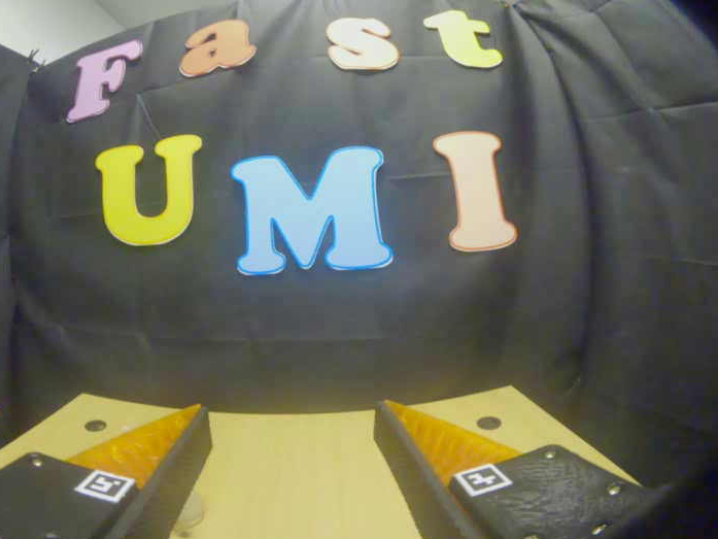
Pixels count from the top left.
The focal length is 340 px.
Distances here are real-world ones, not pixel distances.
The direct distance between pixel column 477, row 330 and pixel column 171, row 53 works out to 119.7 centimeters.
The direct distance between pixel column 227, row 101 and pixel column 452, row 130 works out to 56.6 centimeters.
The direct distance between pixel column 573, row 207 and pixel column 143, row 132 works out to 114.4 centimeters.
From the viewpoint of this photo, pixel column 227, row 101 is 68.8 centimeters away.
Looking through the camera, pixel column 171, row 53 is about 65.3 centimeters away.
The distance from the camera to pixel column 573, row 207 is 71.4 centimeters.
Seen from the camera, pixel column 452, row 130 lies at a depth of 72.4 centimeters.
From the look of it, pixel column 186, row 42 is 65.5 centimeters from the camera.
